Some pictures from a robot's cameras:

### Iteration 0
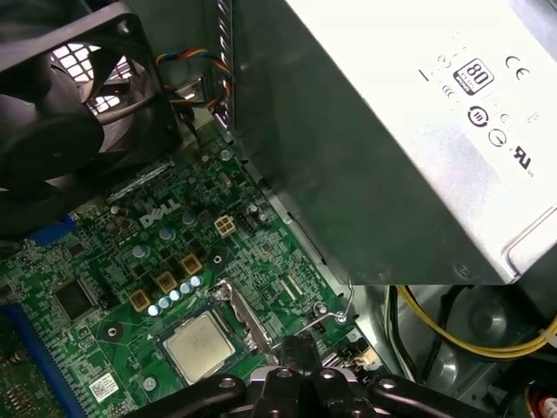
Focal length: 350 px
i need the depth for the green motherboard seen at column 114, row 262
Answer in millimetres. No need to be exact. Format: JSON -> {"estimate_mm": 215}
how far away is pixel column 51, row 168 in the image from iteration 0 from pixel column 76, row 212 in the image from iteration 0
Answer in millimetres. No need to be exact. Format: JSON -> {"estimate_mm": 90}

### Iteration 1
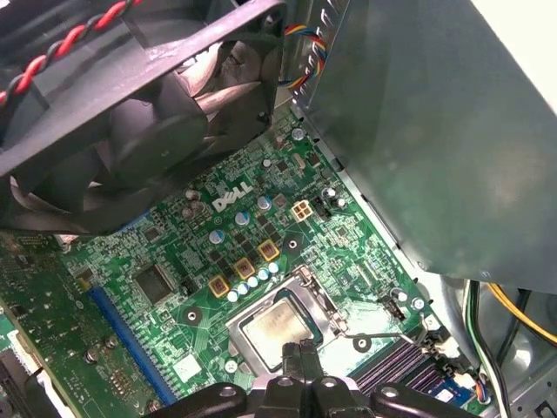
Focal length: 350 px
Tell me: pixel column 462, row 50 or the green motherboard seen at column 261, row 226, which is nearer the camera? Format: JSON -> {"estimate": "pixel column 462, row 50"}
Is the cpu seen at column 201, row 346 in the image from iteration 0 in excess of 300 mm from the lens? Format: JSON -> {"estimate": false}
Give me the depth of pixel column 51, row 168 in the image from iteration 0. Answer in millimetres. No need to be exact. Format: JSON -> {"estimate_mm": 134}
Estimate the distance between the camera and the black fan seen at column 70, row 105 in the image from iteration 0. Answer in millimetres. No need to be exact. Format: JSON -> {"estimate_mm": 122}
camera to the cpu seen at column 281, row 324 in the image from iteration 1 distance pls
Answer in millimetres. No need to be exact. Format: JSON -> {"estimate_mm": 207}
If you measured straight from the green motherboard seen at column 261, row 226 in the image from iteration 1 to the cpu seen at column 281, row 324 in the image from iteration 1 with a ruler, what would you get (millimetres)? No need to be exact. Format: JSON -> {"estimate_mm": 61}
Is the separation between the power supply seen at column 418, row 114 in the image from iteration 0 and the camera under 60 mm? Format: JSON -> {"estimate": false}
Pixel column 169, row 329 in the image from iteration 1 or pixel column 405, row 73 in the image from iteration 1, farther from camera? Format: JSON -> {"estimate": "pixel column 169, row 329 in the image from iteration 1"}
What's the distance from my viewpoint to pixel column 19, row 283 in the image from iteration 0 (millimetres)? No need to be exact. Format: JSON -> {"estimate_mm": 205}
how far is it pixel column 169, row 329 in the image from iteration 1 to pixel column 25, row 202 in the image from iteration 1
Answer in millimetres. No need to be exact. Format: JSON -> {"estimate_mm": 127}
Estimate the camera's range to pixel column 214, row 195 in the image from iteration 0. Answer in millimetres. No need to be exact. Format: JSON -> {"estimate_mm": 232}
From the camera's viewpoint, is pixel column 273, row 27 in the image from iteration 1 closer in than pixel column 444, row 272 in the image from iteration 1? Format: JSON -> {"estimate": true}
